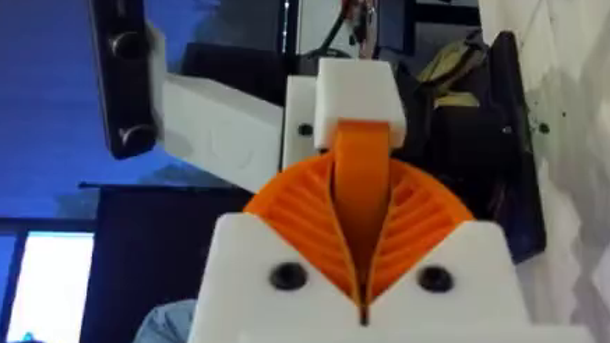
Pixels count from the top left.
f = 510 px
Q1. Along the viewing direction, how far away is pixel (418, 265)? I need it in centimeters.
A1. 14.4

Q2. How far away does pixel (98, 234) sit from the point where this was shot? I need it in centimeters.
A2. 190.3

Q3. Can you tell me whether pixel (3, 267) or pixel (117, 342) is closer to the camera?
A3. pixel (117, 342)

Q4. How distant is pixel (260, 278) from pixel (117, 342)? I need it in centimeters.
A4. 183.6

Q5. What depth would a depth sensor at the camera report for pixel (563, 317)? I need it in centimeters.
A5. 34.9

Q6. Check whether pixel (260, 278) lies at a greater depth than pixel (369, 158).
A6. no

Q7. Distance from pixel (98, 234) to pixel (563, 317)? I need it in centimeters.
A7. 180.3

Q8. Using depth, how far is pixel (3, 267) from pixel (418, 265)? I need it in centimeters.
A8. 256.7

